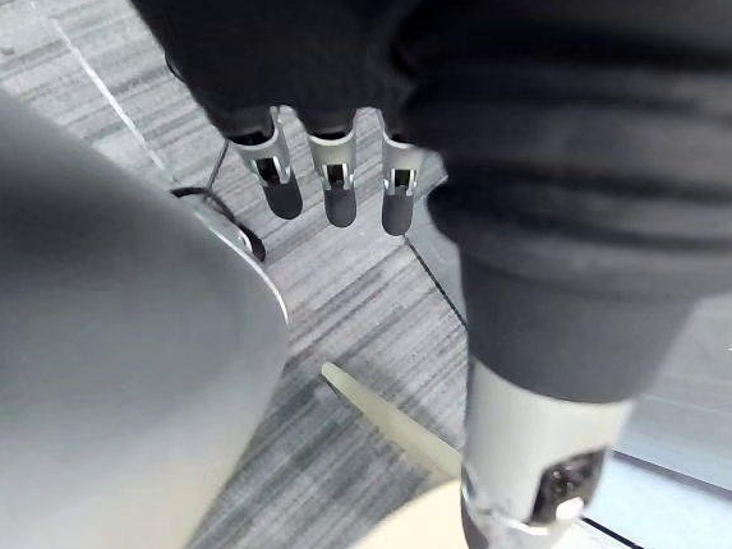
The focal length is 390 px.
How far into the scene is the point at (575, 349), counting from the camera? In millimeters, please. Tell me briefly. Seen from the camera, the point at (575, 349) lies at a depth of 59 millimeters.
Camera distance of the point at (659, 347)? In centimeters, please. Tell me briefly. Looking through the camera, the point at (659, 347) is about 5.9 centimeters away.
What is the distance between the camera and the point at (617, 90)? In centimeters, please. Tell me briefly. From the viewpoint of this photo, the point at (617, 90) is 4.2 centimeters away.
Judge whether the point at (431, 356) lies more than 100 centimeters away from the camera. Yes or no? No
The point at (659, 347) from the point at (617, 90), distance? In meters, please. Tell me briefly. Measured point to point, the point at (659, 347) and the point at (617, 90) are 0.040 meters apart.
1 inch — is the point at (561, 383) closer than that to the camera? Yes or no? No
